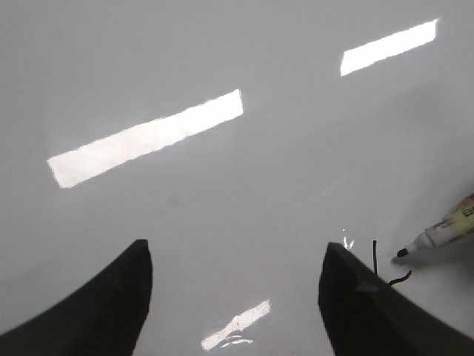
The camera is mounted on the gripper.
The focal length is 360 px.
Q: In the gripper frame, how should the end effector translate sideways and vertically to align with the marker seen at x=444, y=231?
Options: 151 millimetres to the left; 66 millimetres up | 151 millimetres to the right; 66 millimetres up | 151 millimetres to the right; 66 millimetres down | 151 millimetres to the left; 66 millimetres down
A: 151 millimetres to the right; 66 millimetres down
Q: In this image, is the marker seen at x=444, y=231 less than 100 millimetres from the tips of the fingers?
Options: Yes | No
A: No
